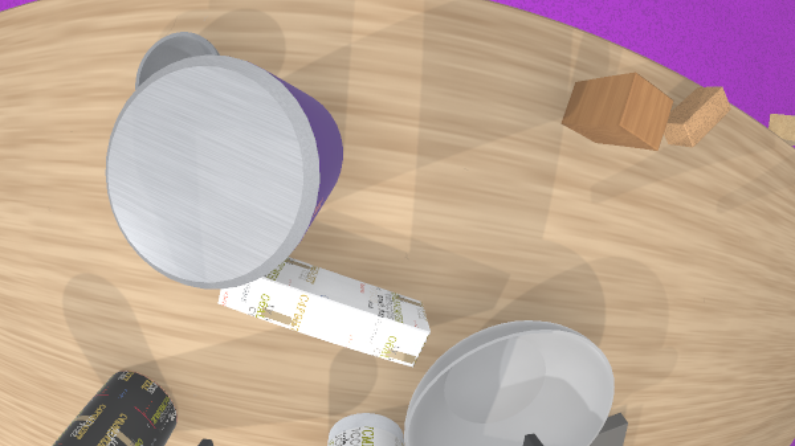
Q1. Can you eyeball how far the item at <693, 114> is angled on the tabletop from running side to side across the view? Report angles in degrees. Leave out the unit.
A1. 38

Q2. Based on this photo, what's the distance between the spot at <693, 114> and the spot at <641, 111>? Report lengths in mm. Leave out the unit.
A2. 83

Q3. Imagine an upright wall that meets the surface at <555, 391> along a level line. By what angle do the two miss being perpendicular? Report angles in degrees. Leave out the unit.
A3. 42

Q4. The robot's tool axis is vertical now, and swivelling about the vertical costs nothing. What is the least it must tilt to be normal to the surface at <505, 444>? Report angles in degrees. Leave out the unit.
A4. 47

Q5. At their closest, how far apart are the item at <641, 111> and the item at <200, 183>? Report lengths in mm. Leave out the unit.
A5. 128

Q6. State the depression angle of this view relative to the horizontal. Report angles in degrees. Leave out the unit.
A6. 76

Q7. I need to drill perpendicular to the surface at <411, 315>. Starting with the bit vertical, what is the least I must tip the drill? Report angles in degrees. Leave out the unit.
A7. 90

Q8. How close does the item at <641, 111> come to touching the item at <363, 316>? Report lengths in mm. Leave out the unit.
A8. 137

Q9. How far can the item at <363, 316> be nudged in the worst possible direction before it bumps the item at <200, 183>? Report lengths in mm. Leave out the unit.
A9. 18

